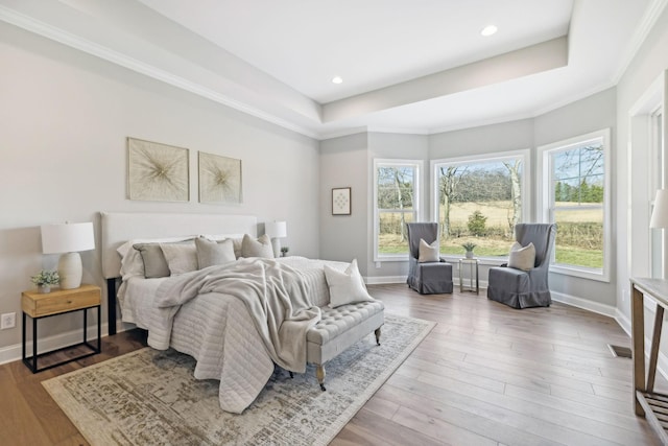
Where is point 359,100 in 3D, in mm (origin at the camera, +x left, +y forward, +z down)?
(-415, 4898, -1982)

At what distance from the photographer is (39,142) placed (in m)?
2.70

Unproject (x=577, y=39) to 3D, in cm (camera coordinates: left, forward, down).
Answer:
(-238, 294, -179)

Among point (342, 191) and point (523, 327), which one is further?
point (342, 191)

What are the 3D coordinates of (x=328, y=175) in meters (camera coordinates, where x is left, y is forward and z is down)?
(0.12, 6.09, -0.95)

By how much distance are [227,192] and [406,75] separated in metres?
3.06

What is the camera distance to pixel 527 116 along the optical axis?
4.88m

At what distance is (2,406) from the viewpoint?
1.95m

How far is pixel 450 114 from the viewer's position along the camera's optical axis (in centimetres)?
491

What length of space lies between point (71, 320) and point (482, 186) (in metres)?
6.03

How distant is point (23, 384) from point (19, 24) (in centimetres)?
291

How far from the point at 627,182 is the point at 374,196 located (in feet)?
11.3

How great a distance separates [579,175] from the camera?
432 cm

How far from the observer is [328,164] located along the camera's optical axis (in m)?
6.07

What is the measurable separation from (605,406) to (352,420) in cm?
165

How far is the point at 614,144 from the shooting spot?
371 cm

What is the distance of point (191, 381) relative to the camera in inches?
87.8

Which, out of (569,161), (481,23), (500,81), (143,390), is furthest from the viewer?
(569,161)

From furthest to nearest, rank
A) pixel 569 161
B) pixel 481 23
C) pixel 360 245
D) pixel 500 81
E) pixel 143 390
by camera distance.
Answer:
pixel 360 245
pixel 569 161
pixel 500 81
pixel 481 23
pixel 143 390

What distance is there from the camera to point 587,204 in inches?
166

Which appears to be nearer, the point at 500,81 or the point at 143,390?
the point at 143,390

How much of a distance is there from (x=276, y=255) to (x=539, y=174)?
14.1 ft

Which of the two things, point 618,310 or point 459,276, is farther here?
point 459,276
